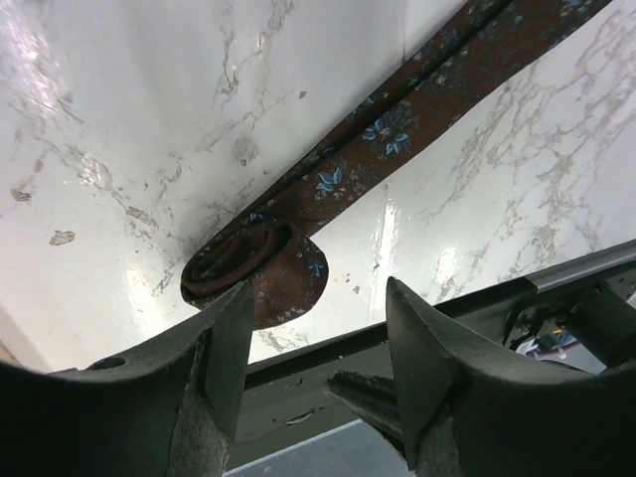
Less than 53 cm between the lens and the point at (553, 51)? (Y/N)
Y.
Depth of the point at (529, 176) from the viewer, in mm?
277
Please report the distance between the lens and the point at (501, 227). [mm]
302
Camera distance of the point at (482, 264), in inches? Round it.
13
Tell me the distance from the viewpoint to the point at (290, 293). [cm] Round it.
18
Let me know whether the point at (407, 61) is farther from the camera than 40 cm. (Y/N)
N.
